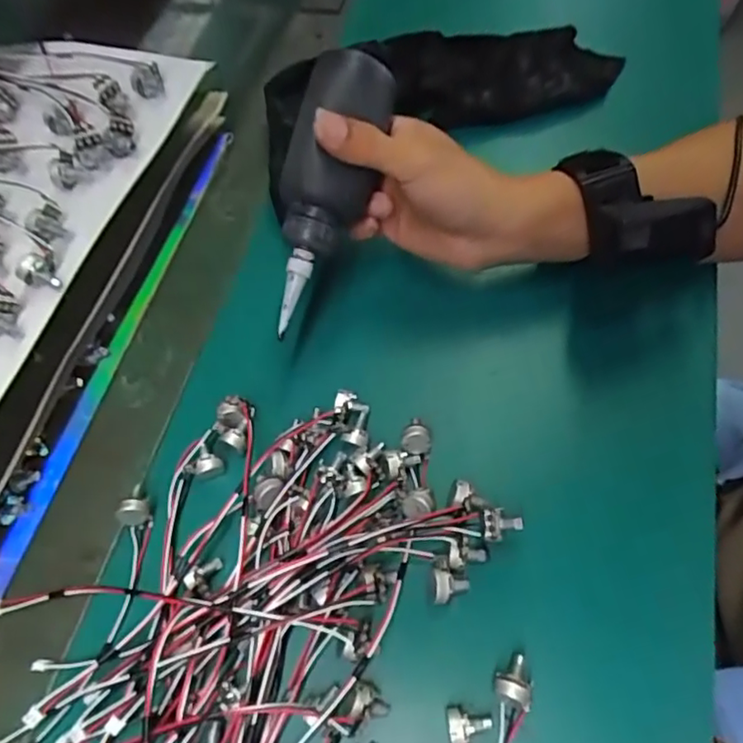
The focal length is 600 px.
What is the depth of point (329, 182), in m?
0.30
